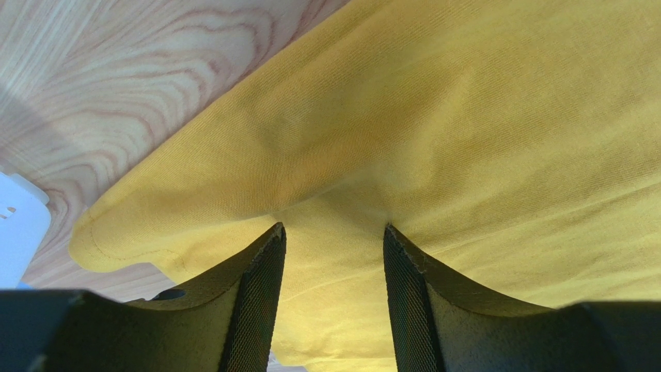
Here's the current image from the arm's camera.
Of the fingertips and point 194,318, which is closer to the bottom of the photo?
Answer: point 194,318
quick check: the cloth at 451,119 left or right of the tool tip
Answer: right
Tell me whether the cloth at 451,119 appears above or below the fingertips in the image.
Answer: above
